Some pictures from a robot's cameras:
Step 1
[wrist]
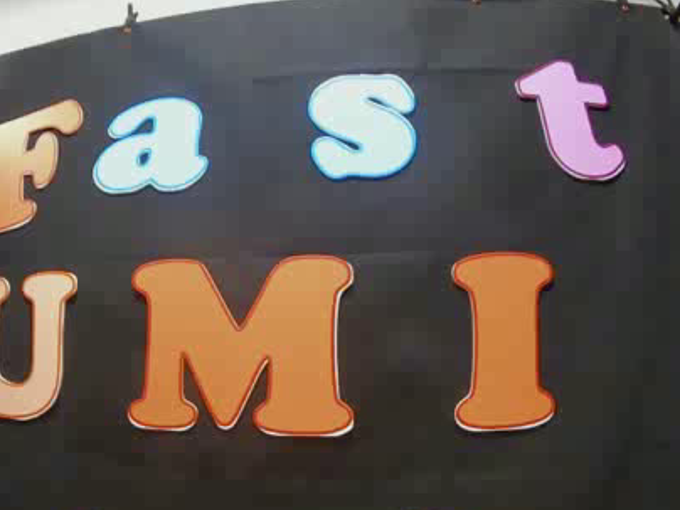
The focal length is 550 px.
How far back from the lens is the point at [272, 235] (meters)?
0.941
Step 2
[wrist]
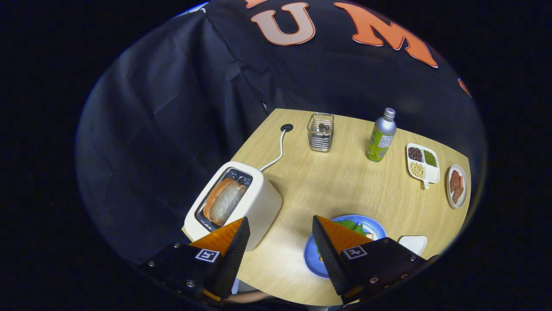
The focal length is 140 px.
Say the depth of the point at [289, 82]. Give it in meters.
0.726
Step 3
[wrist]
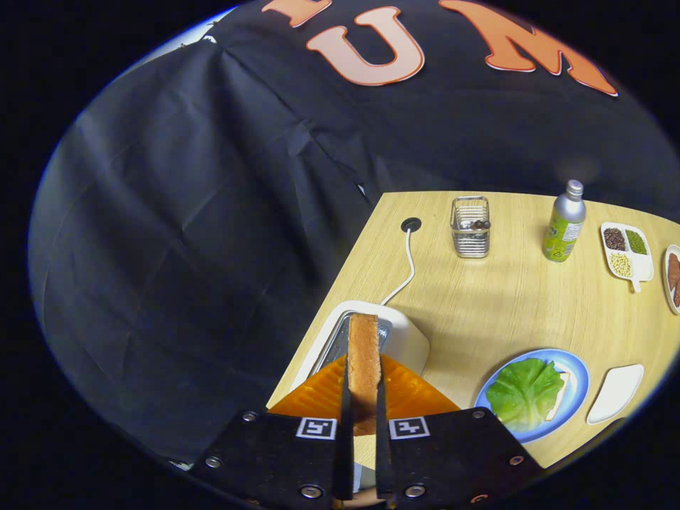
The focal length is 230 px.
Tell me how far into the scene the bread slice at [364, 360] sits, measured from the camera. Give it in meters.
0.108
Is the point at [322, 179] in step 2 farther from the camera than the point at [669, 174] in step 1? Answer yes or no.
No.
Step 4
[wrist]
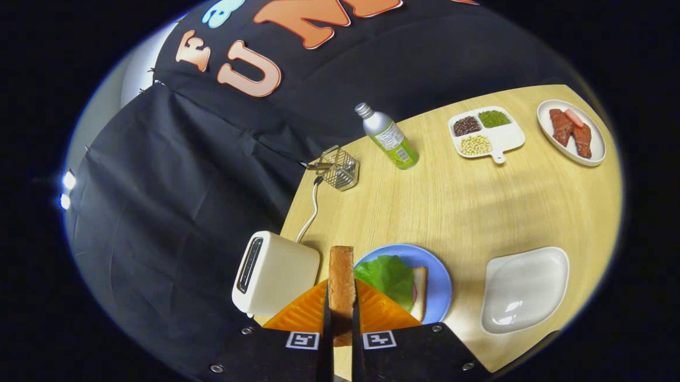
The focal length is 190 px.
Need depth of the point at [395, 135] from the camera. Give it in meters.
0.368
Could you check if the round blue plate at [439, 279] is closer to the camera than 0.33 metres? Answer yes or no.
Yes.
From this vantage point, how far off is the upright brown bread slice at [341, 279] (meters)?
0.111
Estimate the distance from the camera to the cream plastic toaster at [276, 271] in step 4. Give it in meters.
0.347
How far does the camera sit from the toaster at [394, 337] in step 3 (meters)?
0.250
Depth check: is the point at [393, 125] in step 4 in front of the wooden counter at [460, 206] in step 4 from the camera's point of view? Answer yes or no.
No.
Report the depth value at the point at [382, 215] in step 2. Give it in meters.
0.276
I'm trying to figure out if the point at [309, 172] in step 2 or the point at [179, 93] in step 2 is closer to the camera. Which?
point at [309, 172] in step 2
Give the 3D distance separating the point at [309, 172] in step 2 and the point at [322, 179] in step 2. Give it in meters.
0.051
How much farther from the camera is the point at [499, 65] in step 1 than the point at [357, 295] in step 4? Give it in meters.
0.954
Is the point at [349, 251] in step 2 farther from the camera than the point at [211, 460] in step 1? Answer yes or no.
No.
